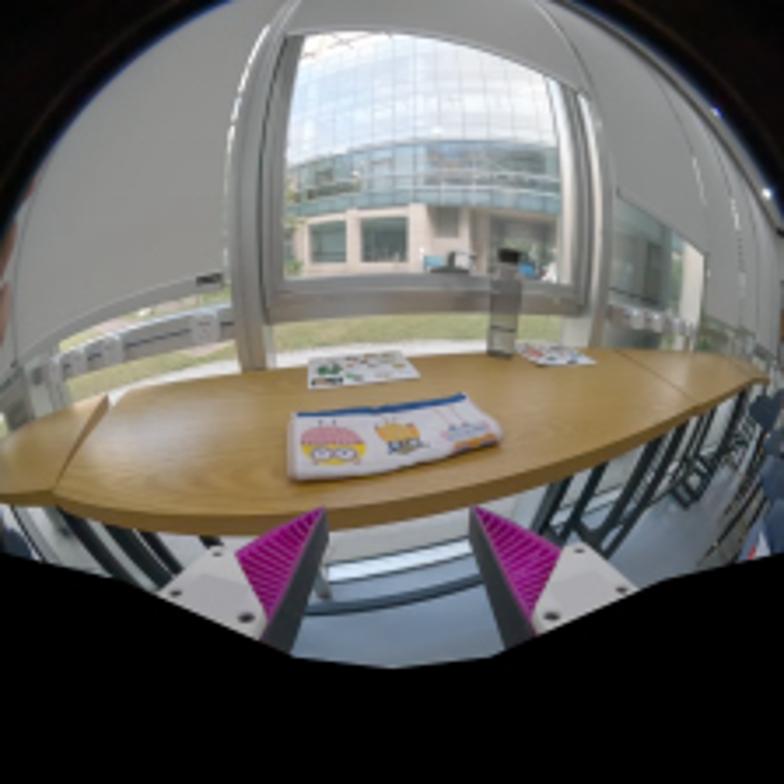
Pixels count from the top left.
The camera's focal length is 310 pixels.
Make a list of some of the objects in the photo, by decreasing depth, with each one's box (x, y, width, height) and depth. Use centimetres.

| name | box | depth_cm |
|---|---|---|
| sticker sheet | [514, 343, 81, 25] | 70.0 |
| sticker sheet | [308, 350, 112, 38] | 62.9 |
| clear water bottle | [486, 248, 36, 109] | 60.7 |

